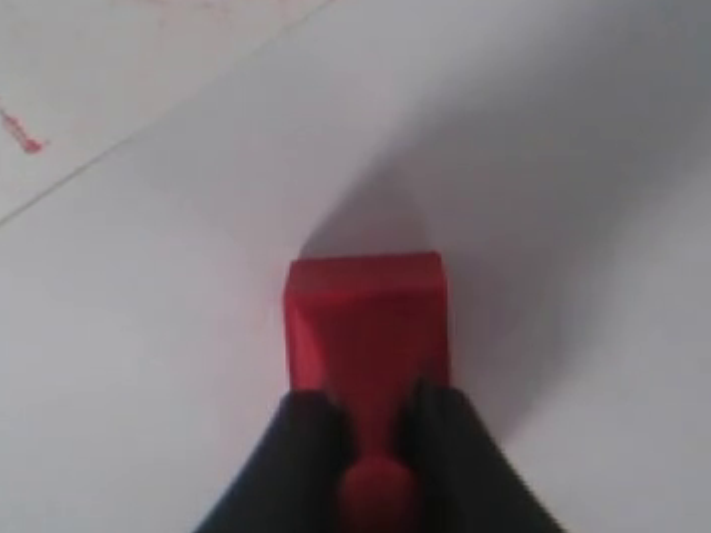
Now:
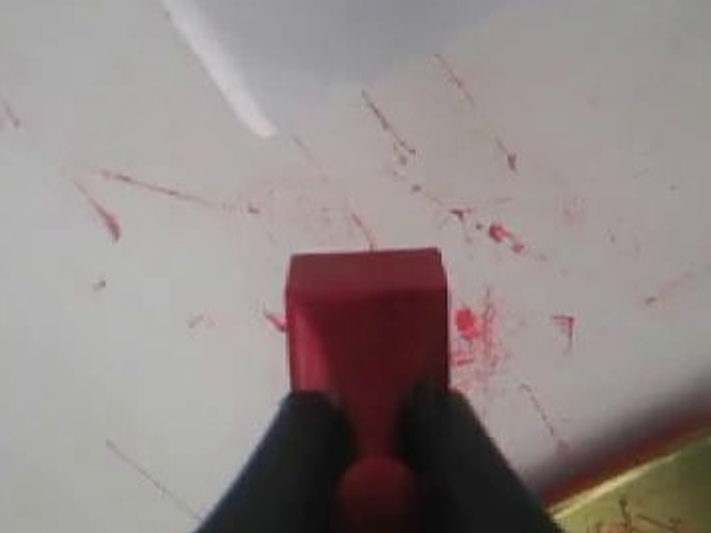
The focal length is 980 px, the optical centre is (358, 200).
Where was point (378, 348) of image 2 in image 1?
moved
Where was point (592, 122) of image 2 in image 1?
out of view
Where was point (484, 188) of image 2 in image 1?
out of view
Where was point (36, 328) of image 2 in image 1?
out of view
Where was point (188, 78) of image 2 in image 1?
out of view
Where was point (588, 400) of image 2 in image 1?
out of view
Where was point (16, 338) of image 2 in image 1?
out of view
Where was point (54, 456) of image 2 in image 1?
out of view
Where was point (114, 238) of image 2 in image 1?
out of view
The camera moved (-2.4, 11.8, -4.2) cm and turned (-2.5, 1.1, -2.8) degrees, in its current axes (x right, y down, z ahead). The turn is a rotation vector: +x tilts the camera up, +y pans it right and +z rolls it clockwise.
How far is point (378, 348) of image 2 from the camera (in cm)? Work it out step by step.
Same point in image 1: it moved, so can't triangulate
Depth ≈ 11.3 cm
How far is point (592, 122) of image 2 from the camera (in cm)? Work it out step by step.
Same point in image 1: out of view, so can't triangulate
Depth ≈ 20.5 cm
